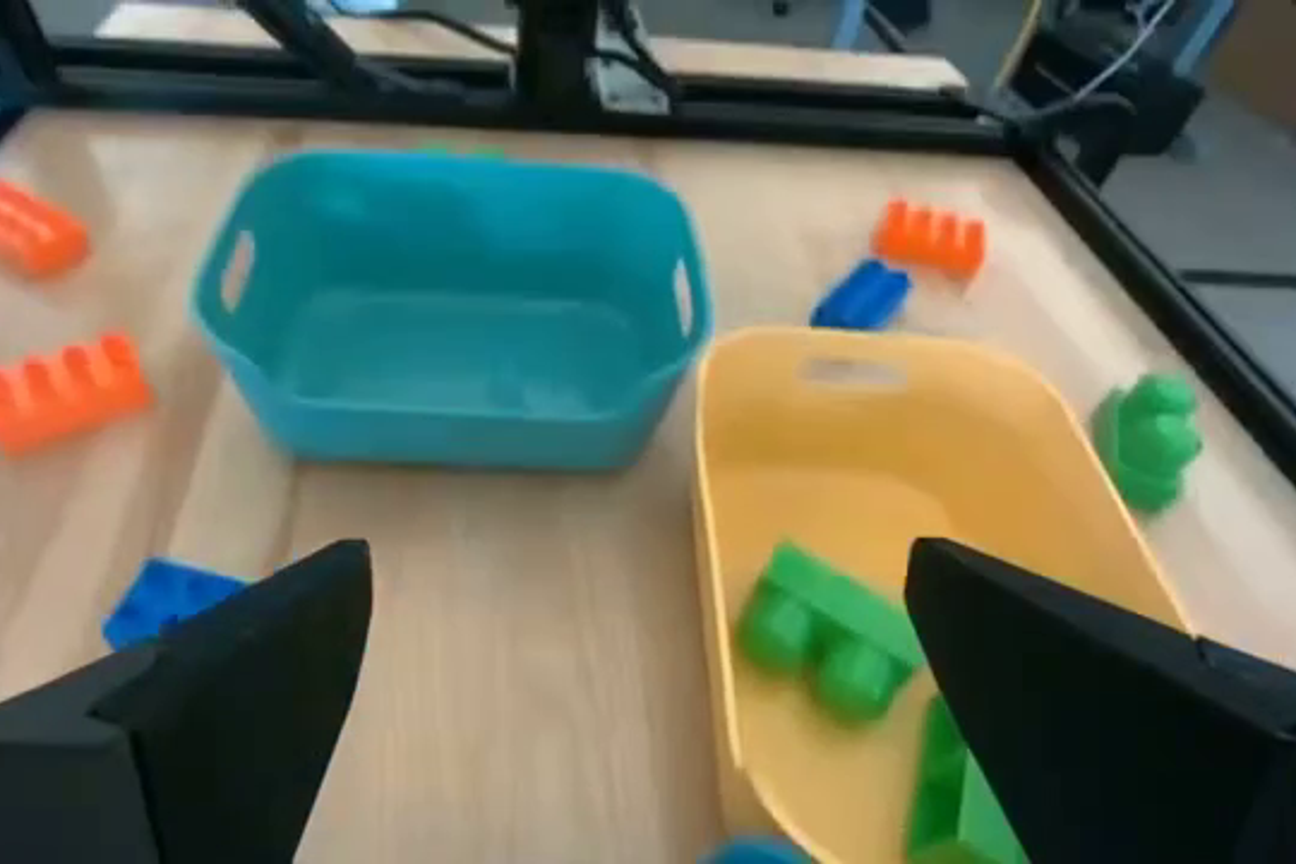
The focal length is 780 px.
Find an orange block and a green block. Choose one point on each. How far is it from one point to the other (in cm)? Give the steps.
Orange block: at (51, 397), depth ≈ 32.5 cm
Green block: at (1146, 435), depth ≈ 35.0 cm
Gap in the image plane ≈ 48.4 cm
Depth gap = 35.0 - 32.5 = 2.5 cm
Total distance = √(gap in the image plane² + depth gap²) = √(48.4² + 2.5²) = 48.5 cm
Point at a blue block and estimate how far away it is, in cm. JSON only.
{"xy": [174, 589], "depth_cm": 26.9}
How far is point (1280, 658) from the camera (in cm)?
31.3
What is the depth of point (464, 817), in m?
0.245
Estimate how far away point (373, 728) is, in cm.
26.2
